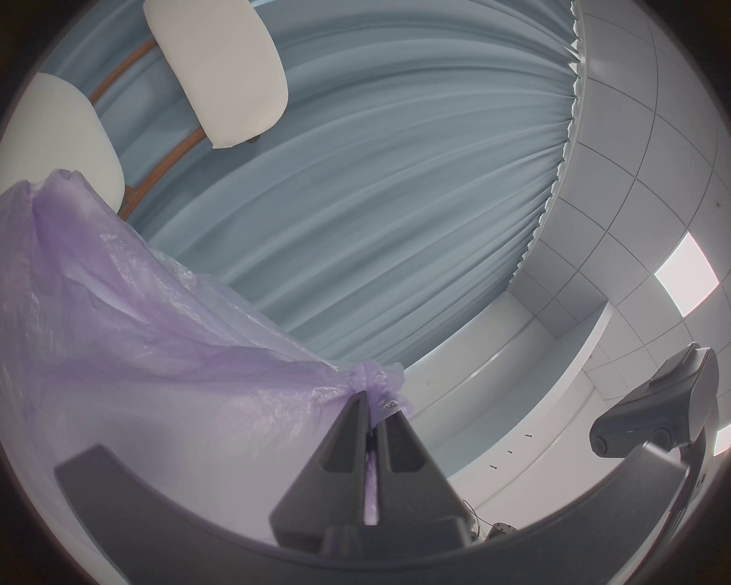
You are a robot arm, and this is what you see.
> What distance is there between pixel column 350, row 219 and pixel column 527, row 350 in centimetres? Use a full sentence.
The straight-line distance between pixel column 350, row 219 and pixel column 527, row 350 is 286 centimeters.
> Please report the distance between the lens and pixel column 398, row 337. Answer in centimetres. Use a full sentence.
Measured from the camera, pixel column 398, row 337 is 159 centimeters away.
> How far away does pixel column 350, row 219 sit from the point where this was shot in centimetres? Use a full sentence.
Pixel column 350, row 219 appears at a camera distance of 66 centimeters.
